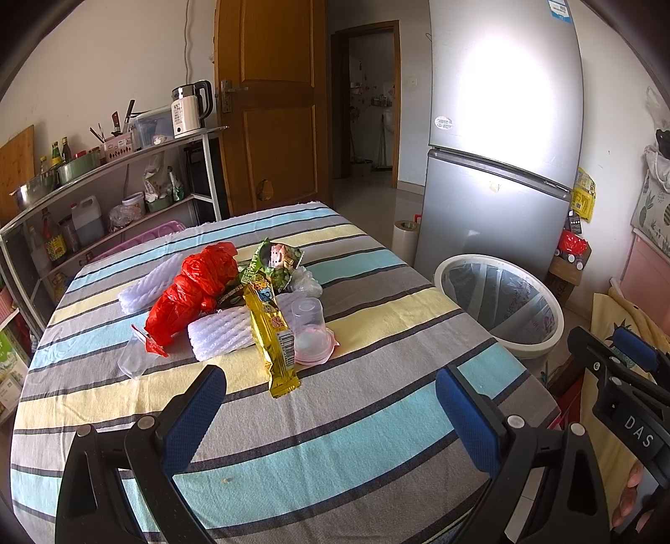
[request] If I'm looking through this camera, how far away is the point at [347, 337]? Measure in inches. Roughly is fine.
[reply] 9
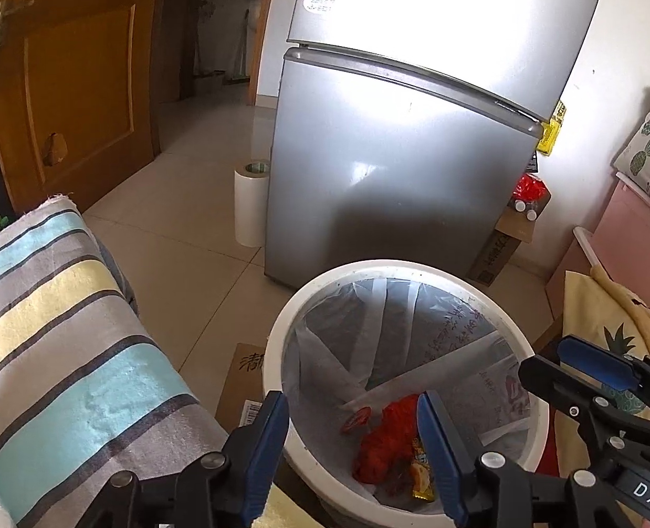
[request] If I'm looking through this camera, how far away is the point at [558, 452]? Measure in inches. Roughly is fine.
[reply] 14
